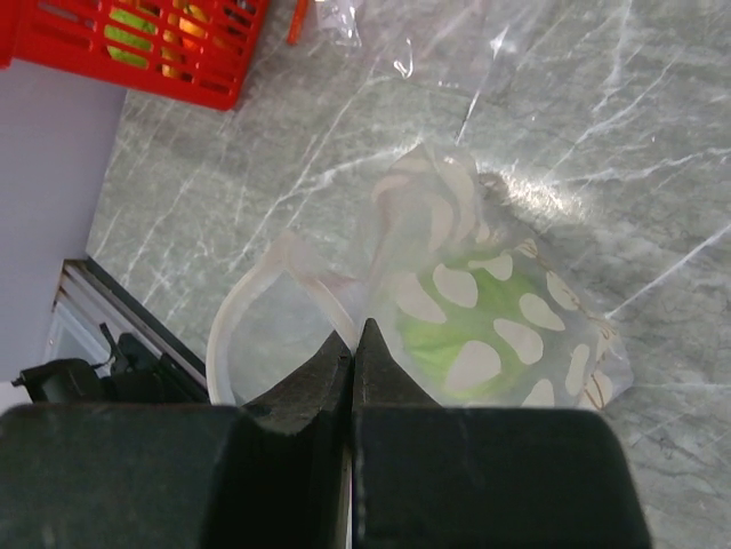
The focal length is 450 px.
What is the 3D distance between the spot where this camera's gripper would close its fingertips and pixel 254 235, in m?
0.37

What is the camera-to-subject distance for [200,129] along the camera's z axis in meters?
0.54

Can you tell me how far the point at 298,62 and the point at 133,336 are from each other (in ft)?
1.36

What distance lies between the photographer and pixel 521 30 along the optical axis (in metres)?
0.34

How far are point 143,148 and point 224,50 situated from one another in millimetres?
224

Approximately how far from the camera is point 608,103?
31.3cm

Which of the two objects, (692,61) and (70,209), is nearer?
(692,61)

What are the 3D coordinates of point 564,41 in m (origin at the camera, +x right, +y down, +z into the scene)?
(0.141, -0.170, 0.329)

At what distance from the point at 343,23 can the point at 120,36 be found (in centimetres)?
19.6

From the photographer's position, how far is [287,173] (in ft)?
1.54

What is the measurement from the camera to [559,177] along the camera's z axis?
1.082 feet

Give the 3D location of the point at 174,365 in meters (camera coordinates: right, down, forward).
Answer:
(-0.250, 0.117, 0.559)

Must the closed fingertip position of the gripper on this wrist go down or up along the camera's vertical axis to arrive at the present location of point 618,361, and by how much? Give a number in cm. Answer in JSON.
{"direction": "down", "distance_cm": 4.3}

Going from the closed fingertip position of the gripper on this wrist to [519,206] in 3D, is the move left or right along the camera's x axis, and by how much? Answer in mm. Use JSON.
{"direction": "right", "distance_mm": 117}

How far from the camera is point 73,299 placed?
691 mm

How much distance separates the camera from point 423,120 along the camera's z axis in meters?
0.39

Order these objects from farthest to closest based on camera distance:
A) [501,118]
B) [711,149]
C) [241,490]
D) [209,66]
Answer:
[209,66], [501,118], [711,149], [241,490]

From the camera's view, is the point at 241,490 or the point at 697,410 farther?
the point at 697,410

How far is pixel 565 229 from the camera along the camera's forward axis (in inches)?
12.86

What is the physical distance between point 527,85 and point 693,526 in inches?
12.73

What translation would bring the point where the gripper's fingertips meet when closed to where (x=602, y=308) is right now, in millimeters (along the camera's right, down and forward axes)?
(166, 7, 164)

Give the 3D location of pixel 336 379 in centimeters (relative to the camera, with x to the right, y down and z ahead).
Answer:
(-0.8, 2.2, 9.2)

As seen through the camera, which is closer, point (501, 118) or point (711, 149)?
point (711, 149)

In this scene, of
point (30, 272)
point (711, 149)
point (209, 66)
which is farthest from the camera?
point (30, 272)

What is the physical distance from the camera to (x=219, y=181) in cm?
52.3

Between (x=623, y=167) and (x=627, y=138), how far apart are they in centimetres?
2.0

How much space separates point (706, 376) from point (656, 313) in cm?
4.7
